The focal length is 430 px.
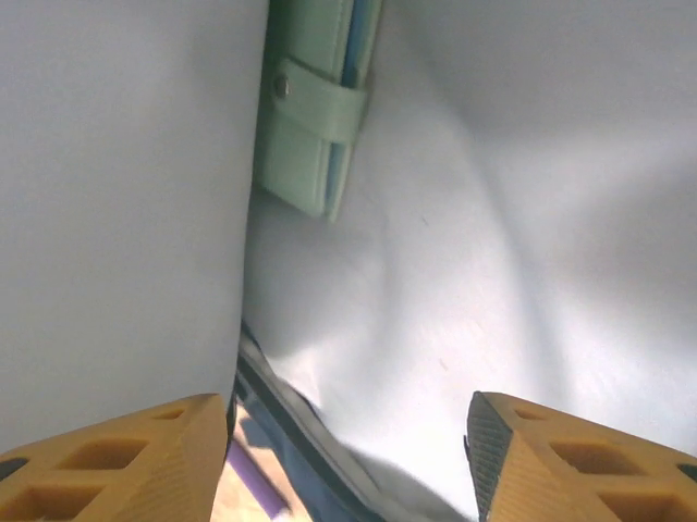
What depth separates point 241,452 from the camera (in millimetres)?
400

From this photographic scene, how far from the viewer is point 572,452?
7.2 centimetres

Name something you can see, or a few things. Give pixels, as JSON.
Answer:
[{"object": "green case", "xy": [310, 121]}]

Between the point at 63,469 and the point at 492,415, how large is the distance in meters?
0.07

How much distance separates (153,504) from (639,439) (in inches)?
3.04

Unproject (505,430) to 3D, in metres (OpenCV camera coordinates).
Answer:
(0.028, 0.030, 0.075)

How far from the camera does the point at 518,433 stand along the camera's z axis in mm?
72

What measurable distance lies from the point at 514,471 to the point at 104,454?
0.227ft

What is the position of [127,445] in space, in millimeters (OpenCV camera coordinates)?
(-37, 32, 72)

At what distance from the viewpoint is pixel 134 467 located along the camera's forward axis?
0.205 feet

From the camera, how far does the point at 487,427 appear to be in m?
0.08

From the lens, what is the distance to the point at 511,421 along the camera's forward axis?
3.01 inches

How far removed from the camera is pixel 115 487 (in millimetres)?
58

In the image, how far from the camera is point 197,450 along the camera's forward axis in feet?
0.26
